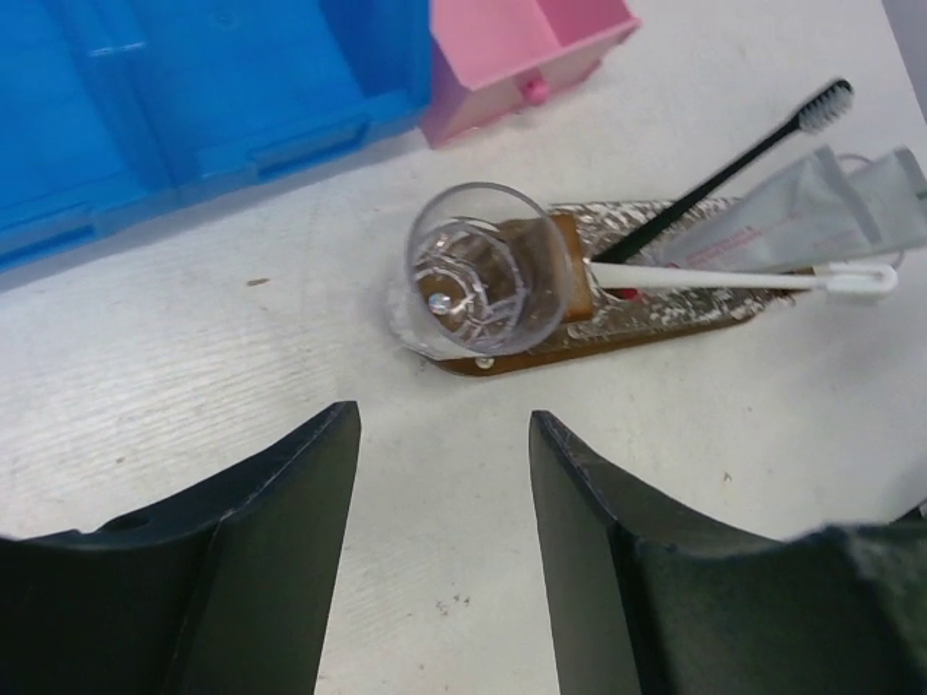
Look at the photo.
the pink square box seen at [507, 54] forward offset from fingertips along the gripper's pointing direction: 36 centimeters
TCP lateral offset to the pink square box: 3 centimeters to the right
